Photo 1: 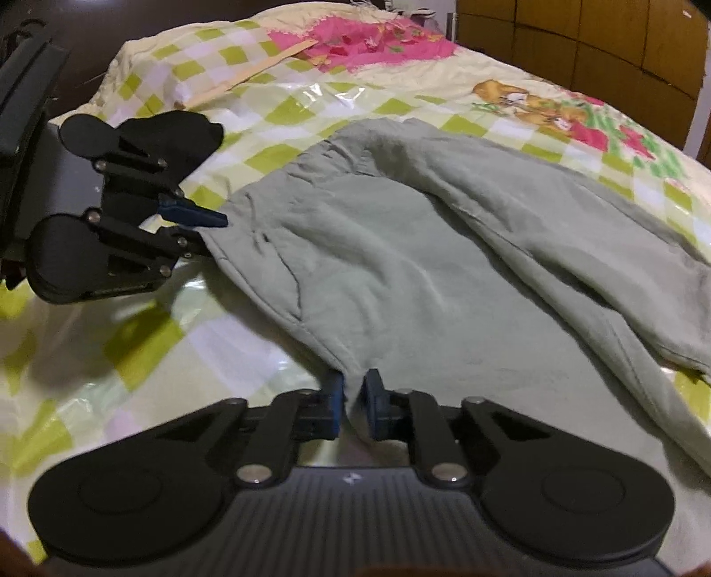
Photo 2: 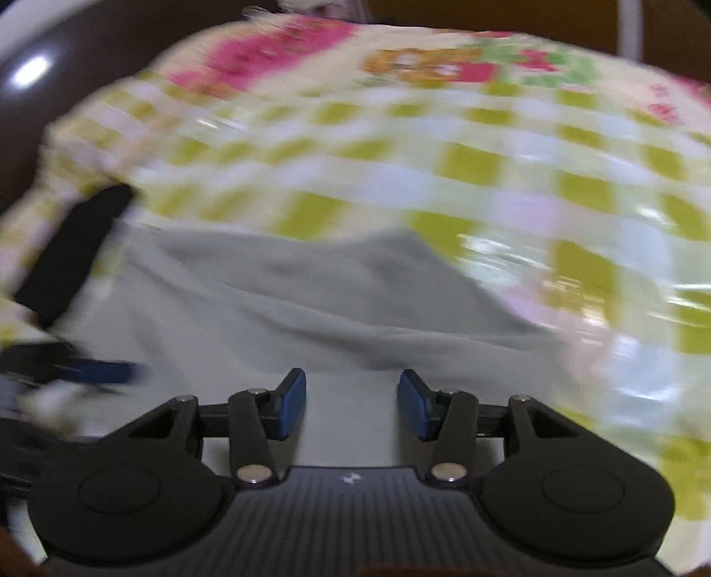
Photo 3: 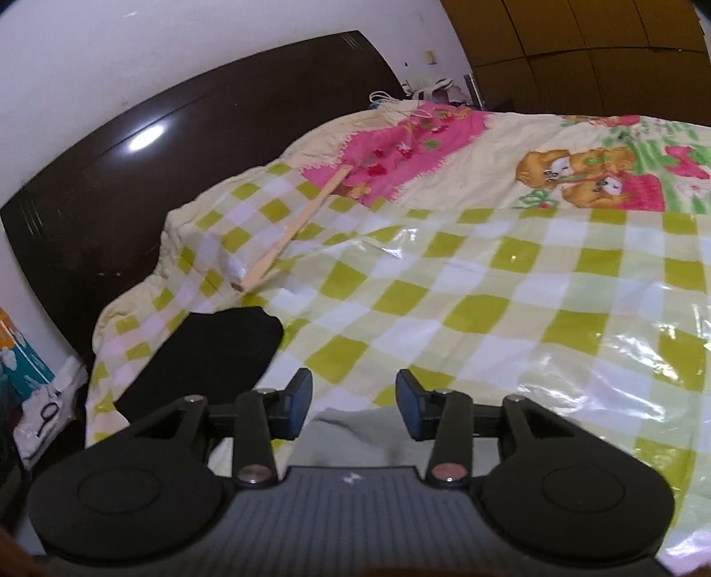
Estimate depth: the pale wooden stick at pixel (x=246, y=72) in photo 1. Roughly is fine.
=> Around 55 cm.
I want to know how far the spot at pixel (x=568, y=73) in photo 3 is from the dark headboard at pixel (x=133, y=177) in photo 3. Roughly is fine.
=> Around 222 cm.
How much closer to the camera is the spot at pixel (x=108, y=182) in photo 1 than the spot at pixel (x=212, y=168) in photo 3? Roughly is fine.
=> 72 cm.
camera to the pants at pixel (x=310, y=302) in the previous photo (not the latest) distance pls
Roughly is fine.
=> Around 21 cm.
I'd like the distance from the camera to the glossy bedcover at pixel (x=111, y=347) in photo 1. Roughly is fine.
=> Around 18 cm.
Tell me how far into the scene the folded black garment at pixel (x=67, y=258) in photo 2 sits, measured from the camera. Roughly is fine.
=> Around 34 cm.
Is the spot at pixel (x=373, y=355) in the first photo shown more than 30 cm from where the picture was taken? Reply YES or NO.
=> NO.
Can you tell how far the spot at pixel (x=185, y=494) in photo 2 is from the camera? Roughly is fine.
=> Around 5 cm.
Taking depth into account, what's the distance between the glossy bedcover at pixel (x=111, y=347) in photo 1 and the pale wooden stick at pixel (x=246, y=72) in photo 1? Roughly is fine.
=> Around 62 cm.
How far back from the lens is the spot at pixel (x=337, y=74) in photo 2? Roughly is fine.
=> Around 62 cm.
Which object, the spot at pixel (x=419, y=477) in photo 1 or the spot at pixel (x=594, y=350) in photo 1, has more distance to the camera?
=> The spot at pixel (x=594, y=350) in photo 1.
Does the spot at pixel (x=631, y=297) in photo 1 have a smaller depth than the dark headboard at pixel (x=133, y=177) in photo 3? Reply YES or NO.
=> YES.
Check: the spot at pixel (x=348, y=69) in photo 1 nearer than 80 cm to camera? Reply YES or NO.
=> YES.
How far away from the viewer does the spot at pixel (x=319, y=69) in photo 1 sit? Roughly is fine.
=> Around 59 cm.
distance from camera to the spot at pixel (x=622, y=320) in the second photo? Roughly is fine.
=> Around 16 cm.
